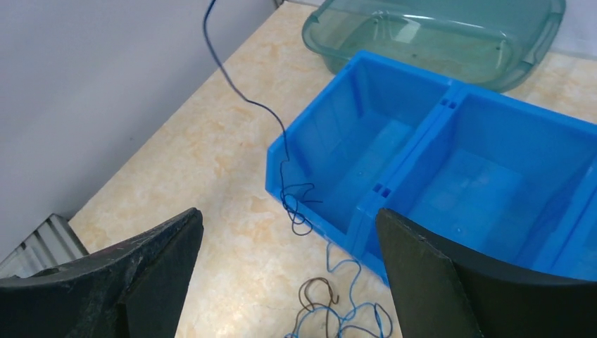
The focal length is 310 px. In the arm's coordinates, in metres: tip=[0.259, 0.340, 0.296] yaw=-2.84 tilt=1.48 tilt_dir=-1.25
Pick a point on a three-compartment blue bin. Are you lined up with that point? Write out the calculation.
Three-compartment blue bin: pixel (413, 144)
Going straight down, the gripper lands at: (356, 312)
Gap right in the image ≈ 0.094 m
Gap up in the image ≈ 0.149 m
Image right, in the arm's axes = (cos(yaw), sin(yaw)) = (cos(-2.84), sin(-2.84)) = (-0.955, -0.297)
Image up, in the arm's axes = (-sin(yaw), cos(yaw)) = (0.297, -0.955)
Move = gap right × image right + gap up × image up = 0.094 × (-0.955, -0.297) + 0.149 × (0.297, -0.955) = (-0.046, -0.170) m
New position = tip + move = (0.259, 0.340) + (-0.046, -0.170) = (0.213, 0.170) m
Distance to move = √((-0.046)² + (-0.170)²) = 0.176 m
Lined up (within 0.02 m)? 0.176 ≥ 0.02, so no
